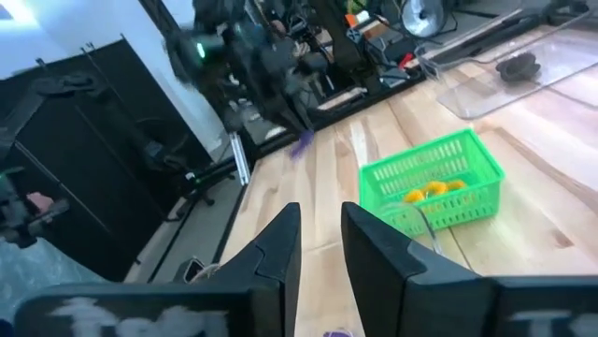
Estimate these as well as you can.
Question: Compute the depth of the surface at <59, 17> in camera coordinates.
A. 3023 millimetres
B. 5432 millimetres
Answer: A

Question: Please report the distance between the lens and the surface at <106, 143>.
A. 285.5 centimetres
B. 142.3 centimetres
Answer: A

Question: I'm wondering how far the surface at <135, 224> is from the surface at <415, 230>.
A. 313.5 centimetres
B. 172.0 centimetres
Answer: A

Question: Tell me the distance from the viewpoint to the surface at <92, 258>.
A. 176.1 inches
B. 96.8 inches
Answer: B

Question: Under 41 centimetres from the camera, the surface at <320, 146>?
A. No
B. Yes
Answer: A

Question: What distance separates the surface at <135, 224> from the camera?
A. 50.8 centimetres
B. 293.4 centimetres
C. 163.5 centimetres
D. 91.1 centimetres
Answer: B

